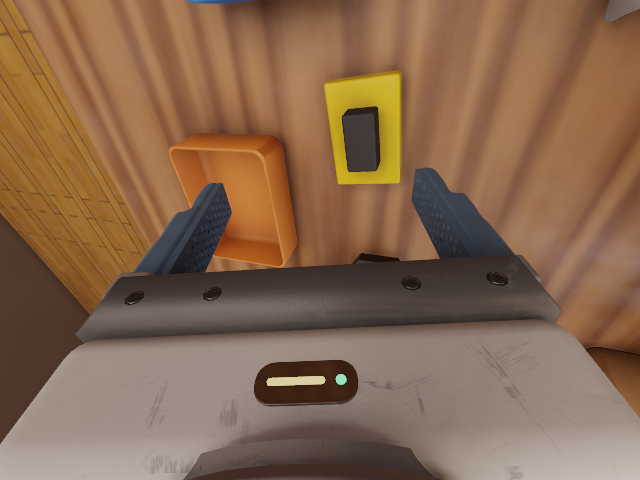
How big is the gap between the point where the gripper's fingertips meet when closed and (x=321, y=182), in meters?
0.097

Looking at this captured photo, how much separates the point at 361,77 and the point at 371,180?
7.2 centimetres

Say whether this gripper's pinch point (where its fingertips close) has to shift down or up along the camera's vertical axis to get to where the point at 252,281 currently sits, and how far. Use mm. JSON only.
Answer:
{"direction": "down", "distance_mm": 38}

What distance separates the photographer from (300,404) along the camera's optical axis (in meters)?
0.050

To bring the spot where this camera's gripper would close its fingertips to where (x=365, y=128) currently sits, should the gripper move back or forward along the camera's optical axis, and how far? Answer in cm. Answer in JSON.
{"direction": "forward", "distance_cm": 2.5}

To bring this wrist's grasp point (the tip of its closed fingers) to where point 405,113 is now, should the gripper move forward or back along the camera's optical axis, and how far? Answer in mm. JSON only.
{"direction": "forward", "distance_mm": 40}

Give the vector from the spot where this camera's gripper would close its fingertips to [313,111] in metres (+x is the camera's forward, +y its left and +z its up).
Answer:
(0.059, 0.004, 0.071)

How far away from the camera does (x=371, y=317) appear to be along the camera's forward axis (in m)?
0.064

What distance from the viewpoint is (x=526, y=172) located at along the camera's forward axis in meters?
0.202

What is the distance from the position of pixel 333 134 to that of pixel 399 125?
4.7 centimetres

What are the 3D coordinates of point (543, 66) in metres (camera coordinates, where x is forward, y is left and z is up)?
(0.166, -0.129, 0.100)

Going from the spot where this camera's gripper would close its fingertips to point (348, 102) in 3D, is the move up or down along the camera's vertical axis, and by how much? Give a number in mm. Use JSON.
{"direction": "up", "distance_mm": 66}

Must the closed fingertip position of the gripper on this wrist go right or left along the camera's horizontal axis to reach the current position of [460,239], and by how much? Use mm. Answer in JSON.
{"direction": "right", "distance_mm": 51}

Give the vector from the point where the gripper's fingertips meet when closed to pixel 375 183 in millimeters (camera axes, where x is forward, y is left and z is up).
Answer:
(65, -44, 17)

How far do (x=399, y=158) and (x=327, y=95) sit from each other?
0.067m

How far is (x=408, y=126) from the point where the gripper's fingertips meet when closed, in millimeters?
95

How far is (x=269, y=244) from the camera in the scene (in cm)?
31.3

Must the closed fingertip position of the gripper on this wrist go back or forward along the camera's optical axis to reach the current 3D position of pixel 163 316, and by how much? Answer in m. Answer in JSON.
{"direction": "back", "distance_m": 0.092}

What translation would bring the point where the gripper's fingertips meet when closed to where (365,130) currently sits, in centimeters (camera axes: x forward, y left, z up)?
(2.6, -3.0, 4.4)

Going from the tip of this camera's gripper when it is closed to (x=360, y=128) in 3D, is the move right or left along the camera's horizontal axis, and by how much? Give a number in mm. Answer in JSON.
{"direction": "right", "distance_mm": 27}
